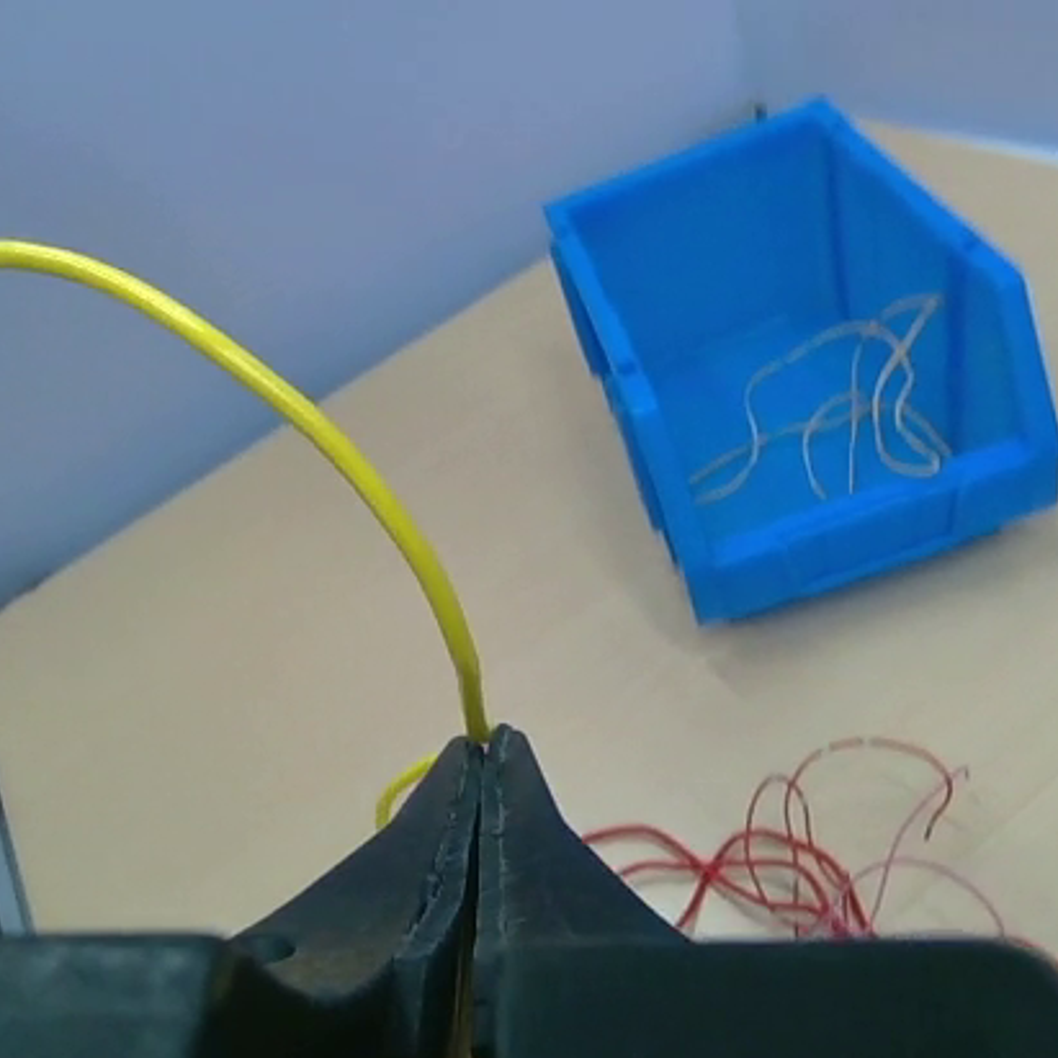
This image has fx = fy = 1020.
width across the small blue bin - 15.4 cm
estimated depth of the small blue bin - 54.4 cm
